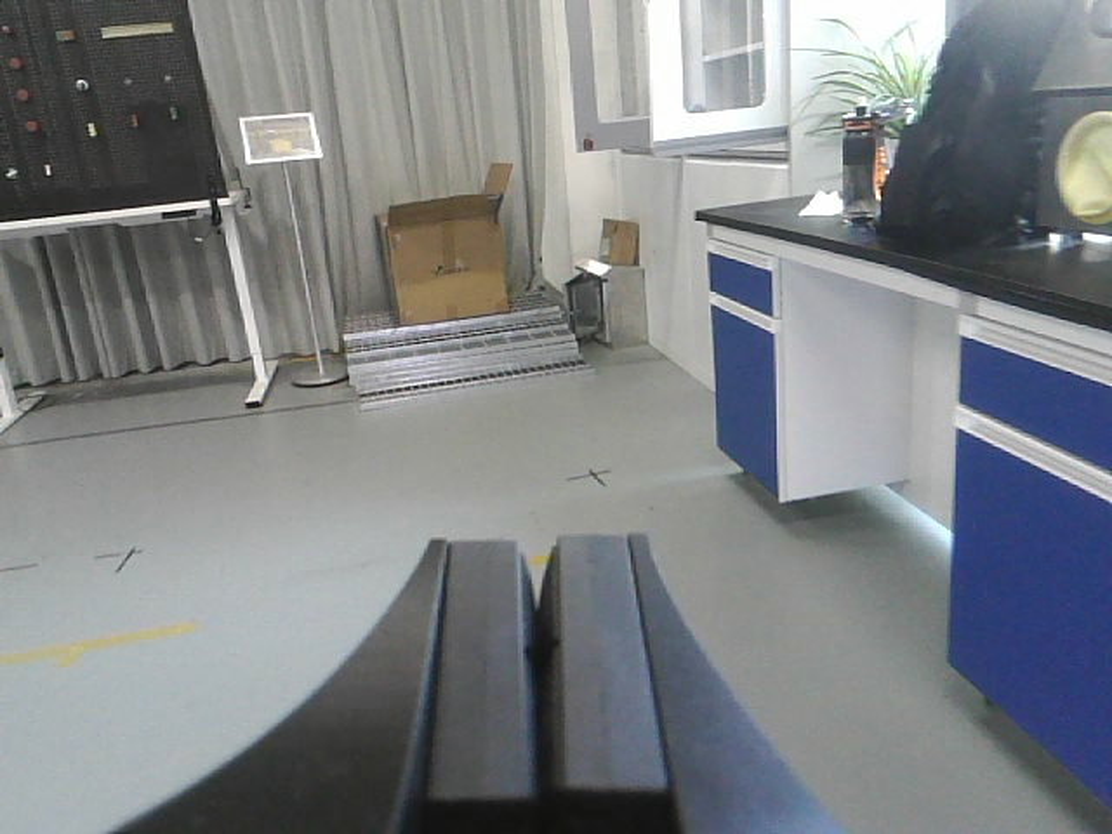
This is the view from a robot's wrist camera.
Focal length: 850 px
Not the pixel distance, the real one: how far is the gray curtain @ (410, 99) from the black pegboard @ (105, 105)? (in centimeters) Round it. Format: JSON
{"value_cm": 136}

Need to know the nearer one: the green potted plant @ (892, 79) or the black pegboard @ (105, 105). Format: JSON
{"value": "green potted plant"}

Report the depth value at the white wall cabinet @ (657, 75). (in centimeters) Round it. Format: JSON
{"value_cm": 220}

